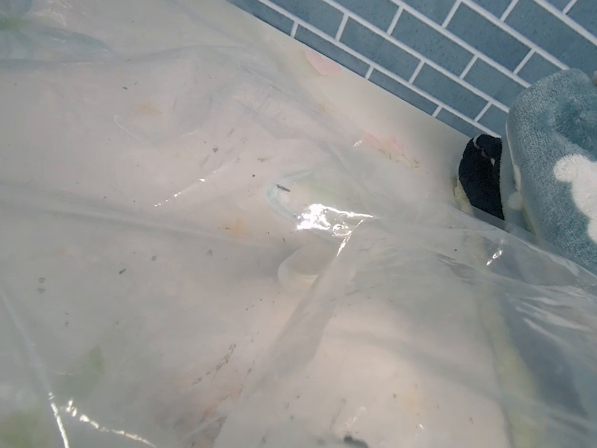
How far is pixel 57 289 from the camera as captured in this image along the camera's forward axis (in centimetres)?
22.2

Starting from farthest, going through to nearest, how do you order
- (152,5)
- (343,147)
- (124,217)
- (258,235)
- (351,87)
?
(351,87), (152,5), (343,147), (258,235), (124,217)

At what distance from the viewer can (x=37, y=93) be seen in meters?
0.302

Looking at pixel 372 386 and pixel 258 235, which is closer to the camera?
pixel 372 386

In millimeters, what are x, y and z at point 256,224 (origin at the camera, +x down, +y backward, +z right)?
(1, -295, -32)

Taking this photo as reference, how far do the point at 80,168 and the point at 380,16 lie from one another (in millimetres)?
404

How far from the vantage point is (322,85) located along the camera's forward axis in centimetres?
45.5

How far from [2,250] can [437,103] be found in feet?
1.743

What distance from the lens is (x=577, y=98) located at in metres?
0.255

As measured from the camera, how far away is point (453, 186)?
1.415 feet

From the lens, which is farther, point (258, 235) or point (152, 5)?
point (152, 5)

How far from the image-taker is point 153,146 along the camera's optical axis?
307 millimetres

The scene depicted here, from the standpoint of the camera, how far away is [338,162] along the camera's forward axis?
14.88 inches

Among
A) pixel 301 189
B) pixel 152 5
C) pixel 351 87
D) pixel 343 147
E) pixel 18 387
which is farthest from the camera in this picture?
pixel 351 87

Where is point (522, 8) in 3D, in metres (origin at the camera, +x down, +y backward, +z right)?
(-0.256, -0.432, 0.286)

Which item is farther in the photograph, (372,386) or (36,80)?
(36,80)

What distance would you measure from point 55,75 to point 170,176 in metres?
0.123

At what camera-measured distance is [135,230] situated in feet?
0.849

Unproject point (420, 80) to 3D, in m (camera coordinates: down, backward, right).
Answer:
(-0.199, -0.521, 0.184)

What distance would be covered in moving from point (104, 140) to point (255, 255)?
0.465ft

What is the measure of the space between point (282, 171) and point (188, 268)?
0.422 ft

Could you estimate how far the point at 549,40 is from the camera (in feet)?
1.461

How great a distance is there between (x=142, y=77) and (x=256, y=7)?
24.3 cm
